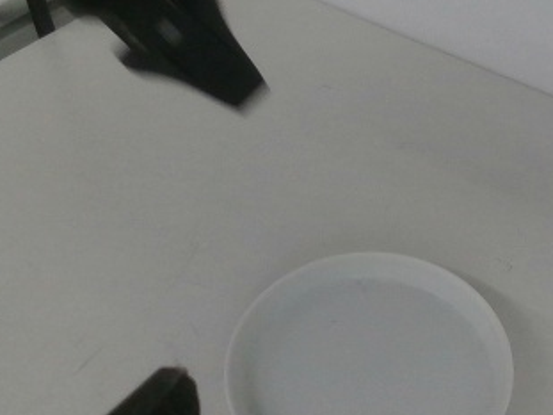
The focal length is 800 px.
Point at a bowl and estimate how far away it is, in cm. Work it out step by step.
Position in the image: (370, 371)
Endpoints: (224, 377), (512, 377)
Apparent span = 512 − 224 = 288 px
True span ≈ 18.5 cm
Depth = focal length × true span ÷ apparent span = 800 × 18.5 ÷ 288 = 51.4 cm
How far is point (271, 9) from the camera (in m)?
0.857
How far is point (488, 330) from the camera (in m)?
0.547
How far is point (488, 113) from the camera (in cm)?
72.3
